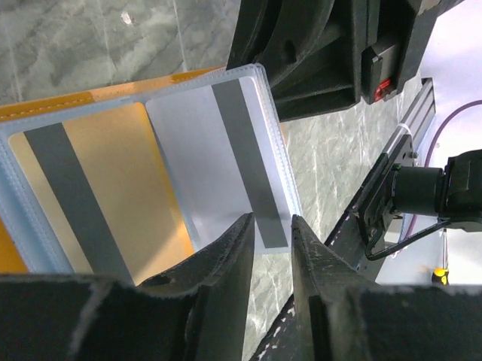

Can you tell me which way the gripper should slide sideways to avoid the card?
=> right
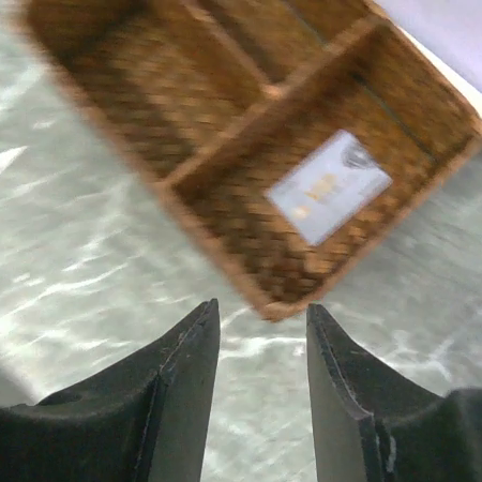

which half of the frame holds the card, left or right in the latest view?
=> right
